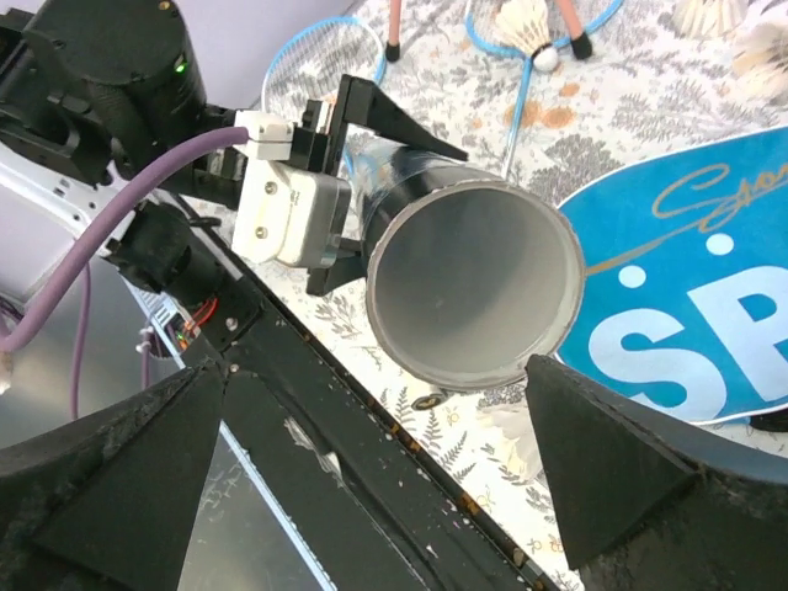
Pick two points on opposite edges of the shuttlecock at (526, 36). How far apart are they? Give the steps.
Physical size ≈ 4.7 cm
Endpoints: (505, 42), (548, 31)
Size in the image = √((548 - 505)² + (42 - 31)²) = 44 px
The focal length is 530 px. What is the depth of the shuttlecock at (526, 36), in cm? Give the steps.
Depth = focal length × physical size / size in the image = 530 × 4.7 / 44 = 56.6 cm
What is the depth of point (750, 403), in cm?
36.4
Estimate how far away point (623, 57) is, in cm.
56.7
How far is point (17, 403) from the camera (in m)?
0.72
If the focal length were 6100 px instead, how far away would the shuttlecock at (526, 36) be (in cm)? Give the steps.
Depth = focal length × physical size / size in the image = 6100 × 4.7 / 44 = 651.6 cm
